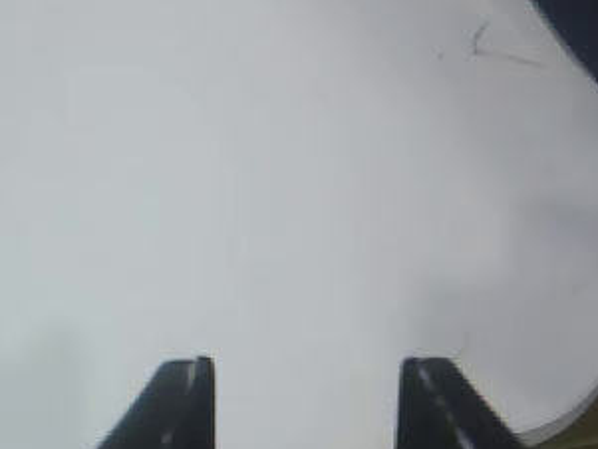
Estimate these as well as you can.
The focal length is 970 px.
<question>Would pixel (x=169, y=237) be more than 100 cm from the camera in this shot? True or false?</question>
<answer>False</answer>
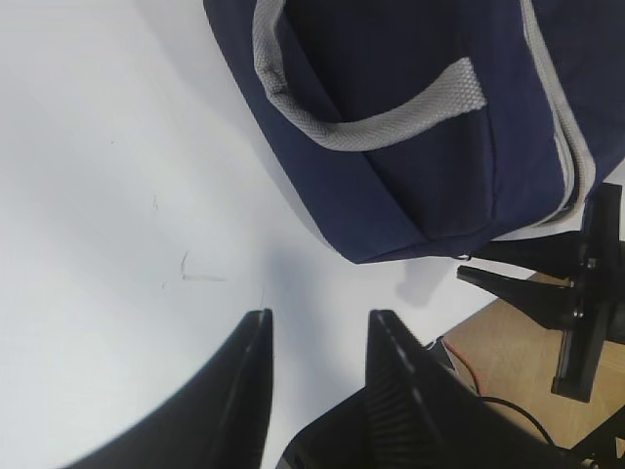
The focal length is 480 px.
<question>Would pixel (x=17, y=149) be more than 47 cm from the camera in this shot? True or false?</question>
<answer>False</answer>
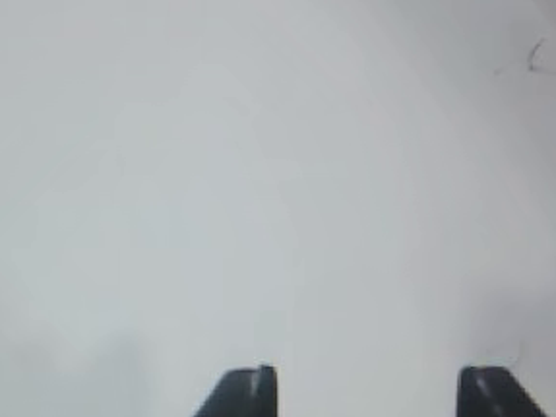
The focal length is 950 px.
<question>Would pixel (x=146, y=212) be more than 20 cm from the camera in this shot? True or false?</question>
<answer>True</answer>
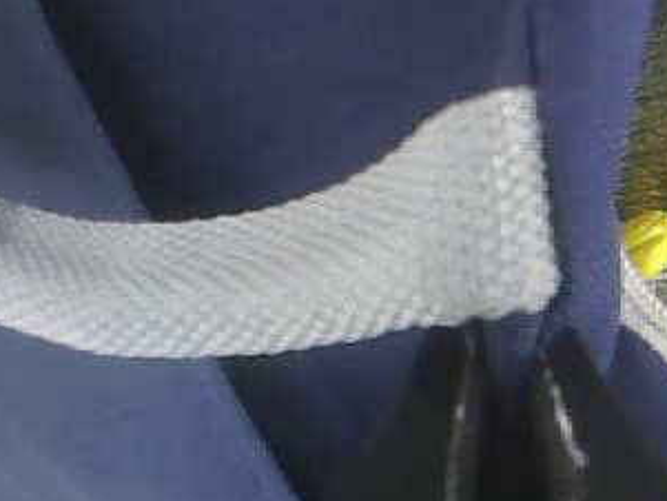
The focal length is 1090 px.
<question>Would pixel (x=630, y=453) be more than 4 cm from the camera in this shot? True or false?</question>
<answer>True</answer>
